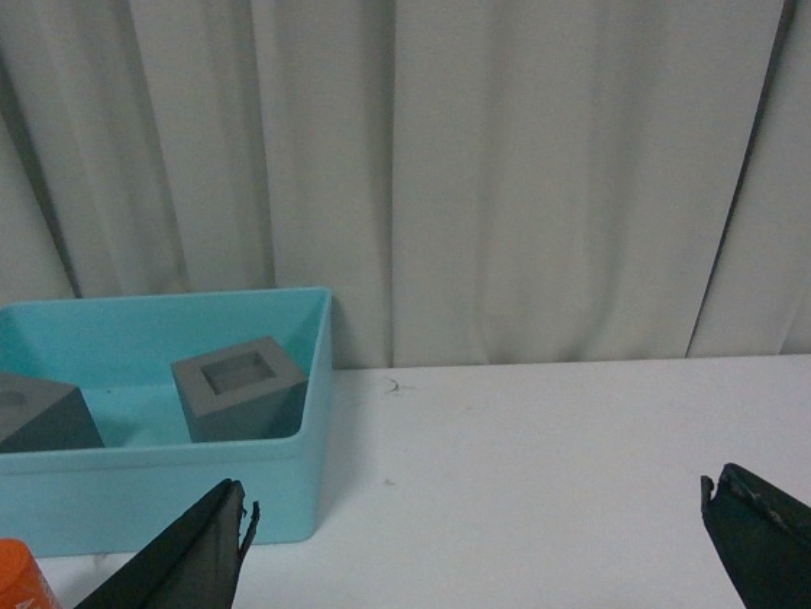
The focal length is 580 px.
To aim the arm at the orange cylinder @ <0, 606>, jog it 223 mm left and 196 mm down.
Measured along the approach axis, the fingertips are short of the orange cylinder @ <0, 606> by 118 mm.
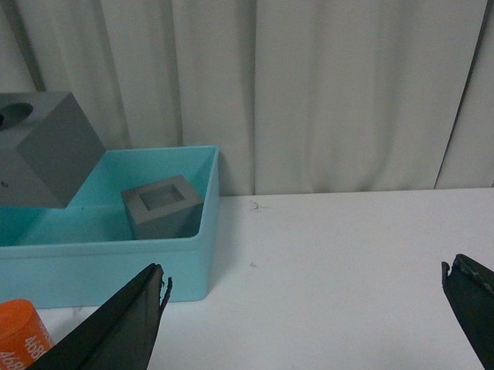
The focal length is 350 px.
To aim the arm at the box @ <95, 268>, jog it 192 mm left and 199 mm down.
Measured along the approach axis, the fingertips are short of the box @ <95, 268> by 212 mm.
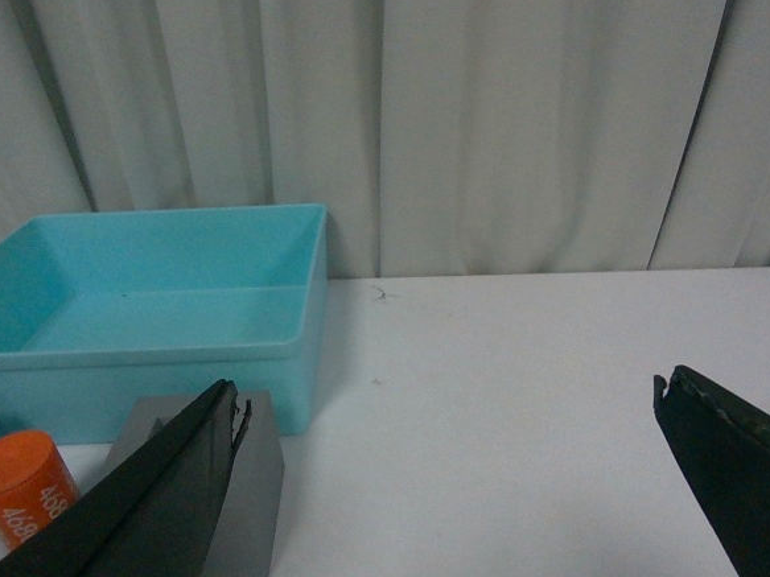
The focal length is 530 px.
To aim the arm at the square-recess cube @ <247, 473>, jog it 88 mm left and 184 mm down.
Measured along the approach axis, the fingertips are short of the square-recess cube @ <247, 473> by 125 mm.
